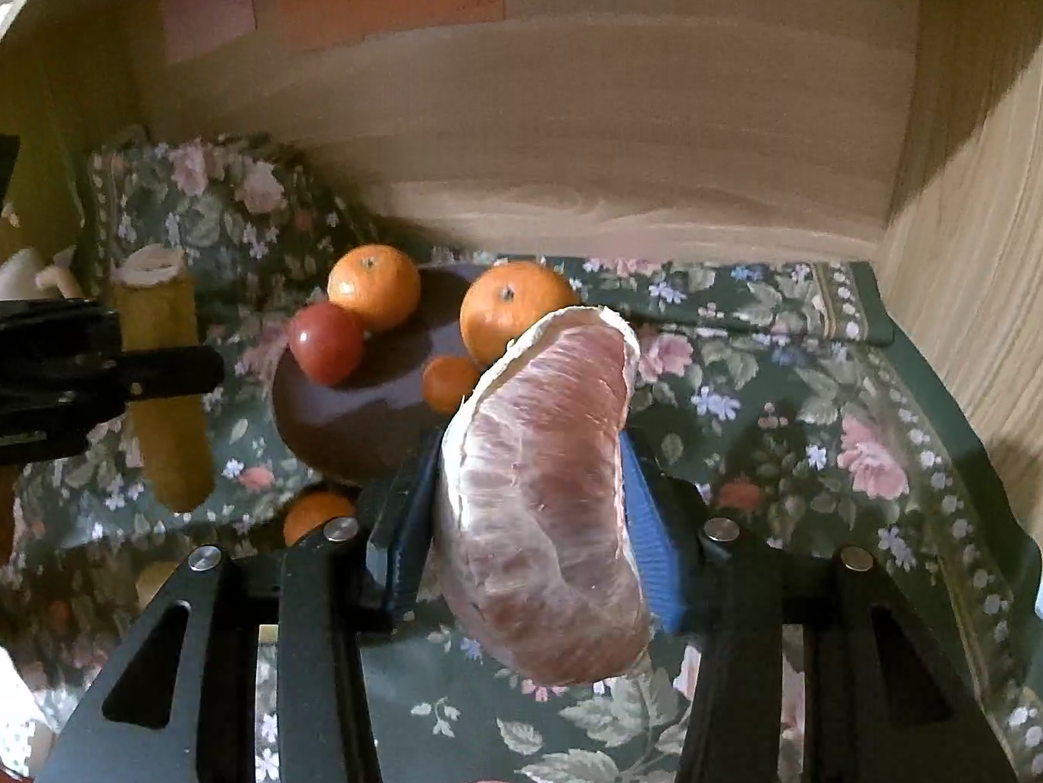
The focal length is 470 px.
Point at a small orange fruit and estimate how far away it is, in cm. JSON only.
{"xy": [451, 382], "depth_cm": 24.0}
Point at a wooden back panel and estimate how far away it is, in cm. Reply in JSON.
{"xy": [615, 127], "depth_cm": 32.5}
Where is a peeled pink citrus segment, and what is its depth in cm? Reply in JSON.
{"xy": [547, 492], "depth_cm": 9.8}
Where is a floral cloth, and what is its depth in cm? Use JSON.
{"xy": [804, 431], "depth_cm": 22.8}
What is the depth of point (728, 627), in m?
0.052
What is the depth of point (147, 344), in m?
0.130
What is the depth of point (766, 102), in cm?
28.1
